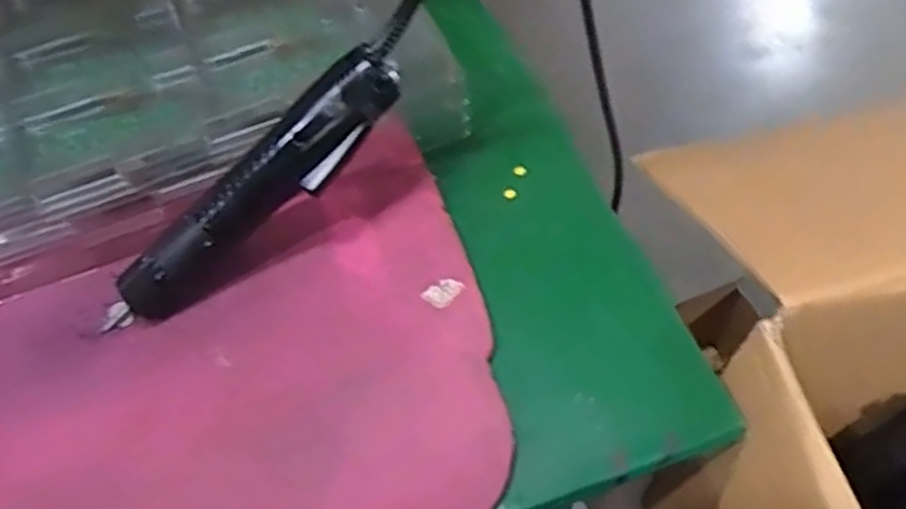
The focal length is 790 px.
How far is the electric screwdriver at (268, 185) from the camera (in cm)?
46.5
